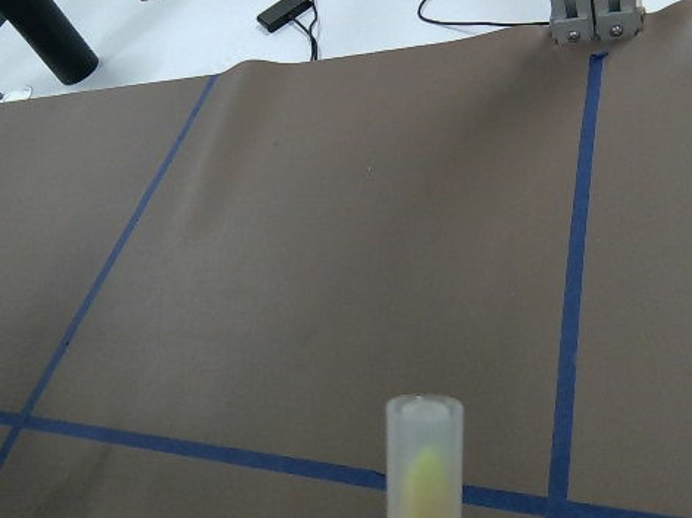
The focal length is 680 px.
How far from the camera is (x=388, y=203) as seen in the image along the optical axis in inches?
20.57

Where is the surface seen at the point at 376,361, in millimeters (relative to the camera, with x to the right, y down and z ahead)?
(20, 67, 443)

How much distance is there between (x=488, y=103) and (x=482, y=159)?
0.062m

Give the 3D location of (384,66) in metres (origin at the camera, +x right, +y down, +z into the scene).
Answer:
(0.036, -0.181, 0.630)

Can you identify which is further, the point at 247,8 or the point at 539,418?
the point at 247,8

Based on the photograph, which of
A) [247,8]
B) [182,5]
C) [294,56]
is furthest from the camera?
[182,5]

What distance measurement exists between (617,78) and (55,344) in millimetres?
499

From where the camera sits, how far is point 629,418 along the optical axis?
14.22 inches

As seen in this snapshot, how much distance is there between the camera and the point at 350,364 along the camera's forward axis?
449 mm

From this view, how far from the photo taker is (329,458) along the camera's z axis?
0.415 m

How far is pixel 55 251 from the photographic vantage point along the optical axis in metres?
0.651

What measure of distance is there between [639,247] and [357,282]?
0.190 metres

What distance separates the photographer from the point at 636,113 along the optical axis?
18.95 inches

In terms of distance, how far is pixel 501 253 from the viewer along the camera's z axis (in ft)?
1.495

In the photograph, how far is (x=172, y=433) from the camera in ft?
1.545

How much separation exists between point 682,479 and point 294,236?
0.318 metres

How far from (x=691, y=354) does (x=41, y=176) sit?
65.6cm

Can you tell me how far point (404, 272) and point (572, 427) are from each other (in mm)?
158

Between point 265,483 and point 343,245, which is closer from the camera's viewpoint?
point 265,483

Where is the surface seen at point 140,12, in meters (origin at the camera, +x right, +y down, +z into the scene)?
(-0.356, -0.428, 1.171)

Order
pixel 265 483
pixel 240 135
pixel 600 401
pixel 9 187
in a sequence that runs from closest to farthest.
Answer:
pixel 600 401, pixel 265 483, pixel 240 135, pixel 9 187

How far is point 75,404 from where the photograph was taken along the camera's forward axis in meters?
0.523
